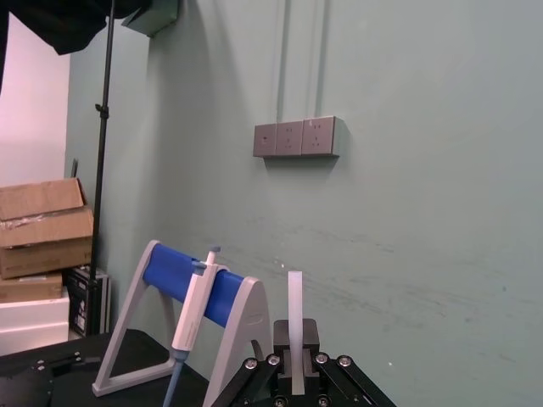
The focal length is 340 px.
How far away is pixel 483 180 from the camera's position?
573mm

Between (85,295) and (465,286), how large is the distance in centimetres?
159.3

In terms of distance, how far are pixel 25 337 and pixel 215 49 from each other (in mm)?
1457

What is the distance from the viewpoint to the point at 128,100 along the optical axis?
155.6 centimetres

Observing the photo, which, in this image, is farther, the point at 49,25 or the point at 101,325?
the point at 101,325

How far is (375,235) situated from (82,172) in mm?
1942

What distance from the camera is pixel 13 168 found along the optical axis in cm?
211.0

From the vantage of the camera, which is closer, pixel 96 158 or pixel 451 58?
pixel 451 58

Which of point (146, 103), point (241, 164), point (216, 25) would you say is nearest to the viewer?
point (241, 164)

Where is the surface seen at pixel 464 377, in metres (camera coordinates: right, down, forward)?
(0.335, 0.299, 0.585)

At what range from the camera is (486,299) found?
0.565m

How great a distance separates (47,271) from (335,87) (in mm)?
1631

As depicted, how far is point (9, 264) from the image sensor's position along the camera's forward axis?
1528 mm

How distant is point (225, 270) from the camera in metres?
0.477

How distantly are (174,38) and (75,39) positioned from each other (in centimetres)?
36.0

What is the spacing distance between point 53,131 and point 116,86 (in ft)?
2.927

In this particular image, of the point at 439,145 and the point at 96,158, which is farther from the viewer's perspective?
the point at 96,158

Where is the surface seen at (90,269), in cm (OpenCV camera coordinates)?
(-63.0, 20.6, 113.4)

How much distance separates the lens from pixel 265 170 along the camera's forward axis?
0.930 meters

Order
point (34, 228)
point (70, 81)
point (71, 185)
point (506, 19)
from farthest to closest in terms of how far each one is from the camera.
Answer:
point (70, 81) → point (71, 185) → point (34, 228) → point (506, 19)

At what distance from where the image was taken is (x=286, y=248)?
87.5 cm

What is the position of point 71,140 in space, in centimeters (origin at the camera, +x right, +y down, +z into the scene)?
(-134.6, -45.6, 219.6)

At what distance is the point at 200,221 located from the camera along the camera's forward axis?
1.138 metres
